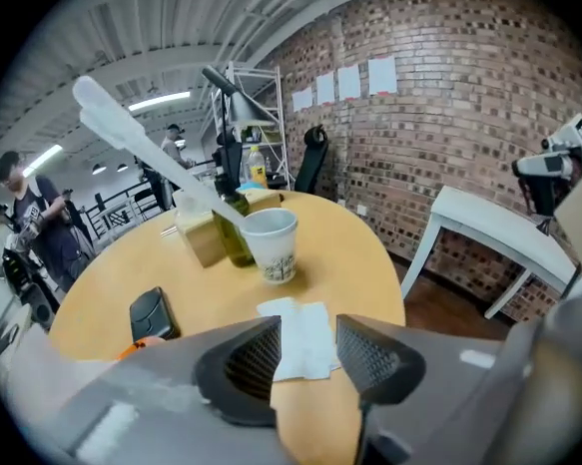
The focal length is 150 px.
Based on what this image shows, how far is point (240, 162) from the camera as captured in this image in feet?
5.086

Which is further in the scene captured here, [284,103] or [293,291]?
[284,103]

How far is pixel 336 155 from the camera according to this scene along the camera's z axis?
4.405ft

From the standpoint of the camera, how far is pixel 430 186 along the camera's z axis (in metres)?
0.770

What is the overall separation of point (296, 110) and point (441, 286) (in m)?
2.317

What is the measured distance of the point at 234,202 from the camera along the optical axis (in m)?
0.217

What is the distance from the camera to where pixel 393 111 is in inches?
30.54

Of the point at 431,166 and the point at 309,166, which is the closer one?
the point at 431,166

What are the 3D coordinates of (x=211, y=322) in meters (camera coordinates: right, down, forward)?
(-0.113, 0.123, 0.179)

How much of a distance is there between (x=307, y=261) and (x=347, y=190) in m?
1.323

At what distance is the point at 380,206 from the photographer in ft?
3.804

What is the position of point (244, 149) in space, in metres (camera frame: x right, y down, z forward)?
(-0.584, -1.020, 1.717)

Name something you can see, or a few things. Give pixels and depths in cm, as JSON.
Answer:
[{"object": "paper cup", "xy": [272, 244], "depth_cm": 18.4}, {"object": "tissue", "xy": [301, 352], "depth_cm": 13.7}]

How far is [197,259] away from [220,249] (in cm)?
5.3

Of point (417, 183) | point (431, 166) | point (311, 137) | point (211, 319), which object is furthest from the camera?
point (311, 137)

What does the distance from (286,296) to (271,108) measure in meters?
2.254

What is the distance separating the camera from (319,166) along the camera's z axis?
1034 mm

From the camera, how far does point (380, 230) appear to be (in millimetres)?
1229
